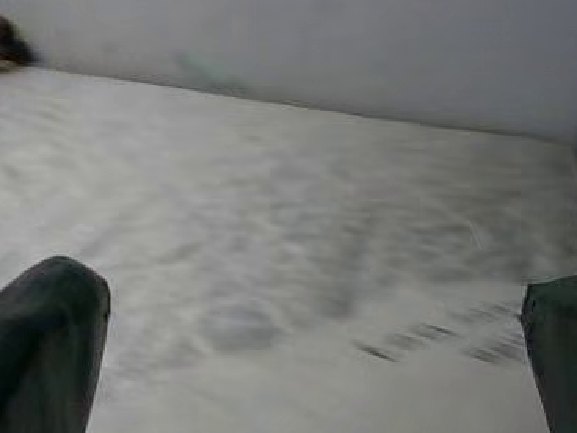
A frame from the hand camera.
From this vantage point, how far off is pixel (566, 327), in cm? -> 9.0
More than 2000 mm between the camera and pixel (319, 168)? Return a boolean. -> False
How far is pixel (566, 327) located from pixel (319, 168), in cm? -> 99.7
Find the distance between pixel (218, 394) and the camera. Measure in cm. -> 36.2
